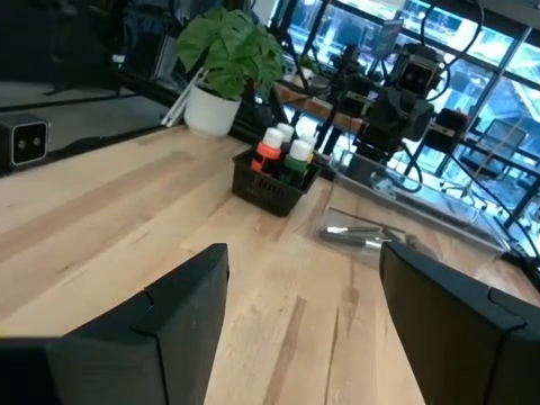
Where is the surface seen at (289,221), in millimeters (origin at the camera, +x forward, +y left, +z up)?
(519, -28, -26)

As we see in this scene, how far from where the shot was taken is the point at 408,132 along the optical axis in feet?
1.705

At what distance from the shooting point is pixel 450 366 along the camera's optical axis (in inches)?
2.83

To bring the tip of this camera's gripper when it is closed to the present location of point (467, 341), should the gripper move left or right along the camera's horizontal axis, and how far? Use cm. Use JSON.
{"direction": "right", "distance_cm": 2.3}

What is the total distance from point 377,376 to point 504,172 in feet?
14.312

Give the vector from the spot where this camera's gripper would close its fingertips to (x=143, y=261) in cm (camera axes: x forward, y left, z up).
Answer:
(22.9, 12.9, -3.6)

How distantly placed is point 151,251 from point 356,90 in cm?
38.8

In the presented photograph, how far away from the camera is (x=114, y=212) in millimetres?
387

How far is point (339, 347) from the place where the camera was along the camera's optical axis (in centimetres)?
33.3

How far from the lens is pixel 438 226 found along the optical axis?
72.6cm

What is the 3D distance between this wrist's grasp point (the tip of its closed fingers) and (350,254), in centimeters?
40.2

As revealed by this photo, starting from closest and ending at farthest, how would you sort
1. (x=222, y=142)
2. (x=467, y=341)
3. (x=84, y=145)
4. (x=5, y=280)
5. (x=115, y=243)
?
(x=467, y=341) → (x=5, y=280) → (x=115, y=243) → (x=84, y=145) → (x=222, y=142)

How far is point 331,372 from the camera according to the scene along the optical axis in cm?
30.2

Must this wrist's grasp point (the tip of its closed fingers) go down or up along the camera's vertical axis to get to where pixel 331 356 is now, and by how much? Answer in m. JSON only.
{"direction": "down", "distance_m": 0.117}

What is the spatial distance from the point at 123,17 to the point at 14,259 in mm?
649

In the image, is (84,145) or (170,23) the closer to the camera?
(84,145)

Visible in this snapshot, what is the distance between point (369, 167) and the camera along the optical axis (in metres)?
0.732

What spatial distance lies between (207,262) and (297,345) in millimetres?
252

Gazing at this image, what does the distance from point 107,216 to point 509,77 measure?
155.95 inches

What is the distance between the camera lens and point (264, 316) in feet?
1.087

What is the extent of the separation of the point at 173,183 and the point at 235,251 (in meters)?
0.145

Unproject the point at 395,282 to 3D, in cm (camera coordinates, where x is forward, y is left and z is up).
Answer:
(9.5, -3.3, -2.1)

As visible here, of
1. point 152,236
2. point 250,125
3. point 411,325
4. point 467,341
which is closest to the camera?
point 467,341

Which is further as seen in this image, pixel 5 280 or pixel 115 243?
pixel 115 243

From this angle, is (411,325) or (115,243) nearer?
(411,325)

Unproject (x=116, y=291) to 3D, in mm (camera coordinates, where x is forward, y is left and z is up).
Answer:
(295, 123, -72)

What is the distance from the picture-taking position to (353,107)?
0.567 meters
